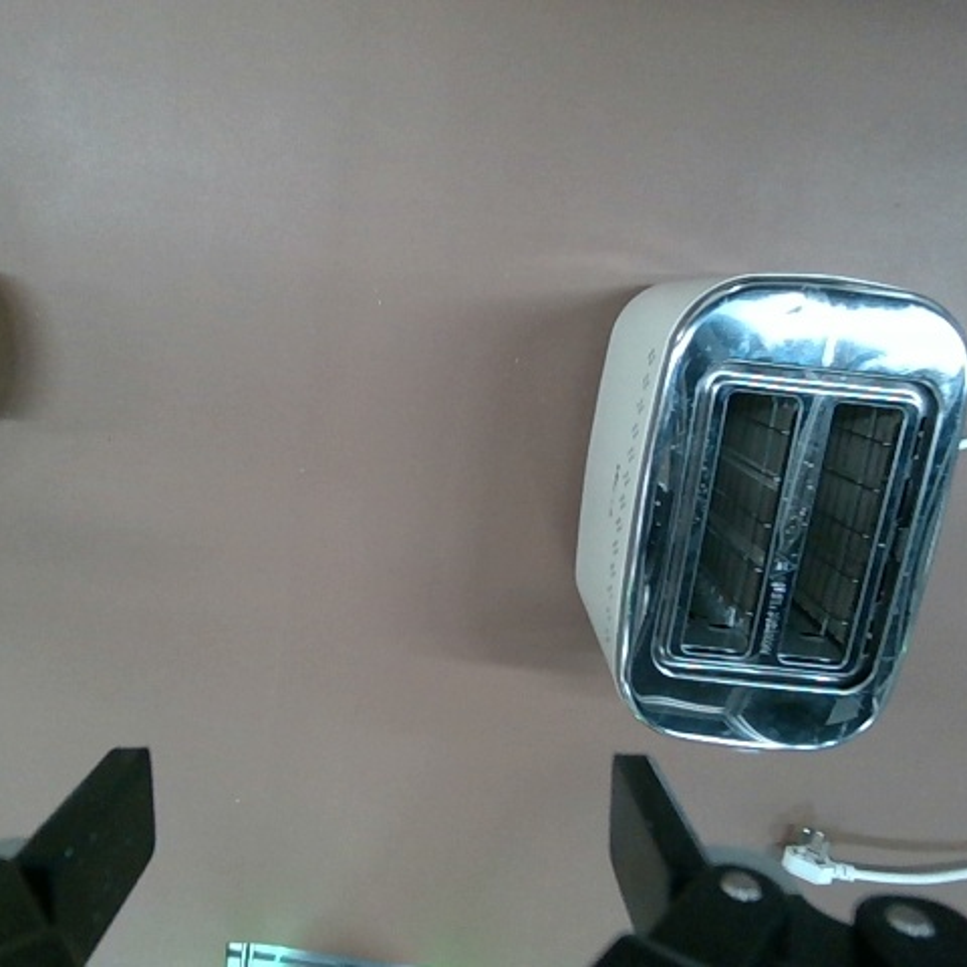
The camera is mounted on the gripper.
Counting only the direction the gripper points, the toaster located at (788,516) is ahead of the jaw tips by 238 millimeters.
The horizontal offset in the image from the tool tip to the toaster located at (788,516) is 192 millimeters right.
